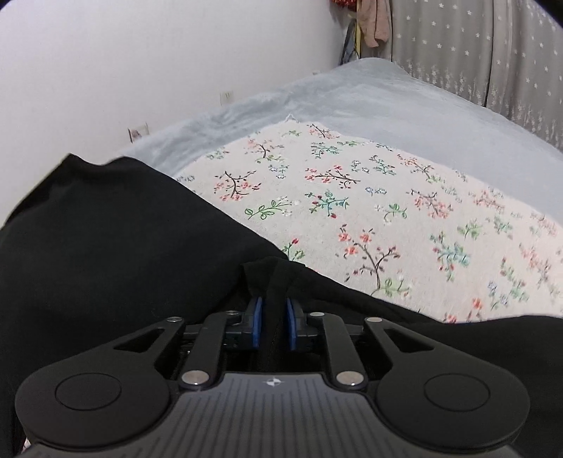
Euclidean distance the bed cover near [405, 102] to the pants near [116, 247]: 0.683 meters.
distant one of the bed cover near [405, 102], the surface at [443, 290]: The bed cover near [405, 102].
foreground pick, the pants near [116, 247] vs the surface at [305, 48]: The pants near [116, 247].
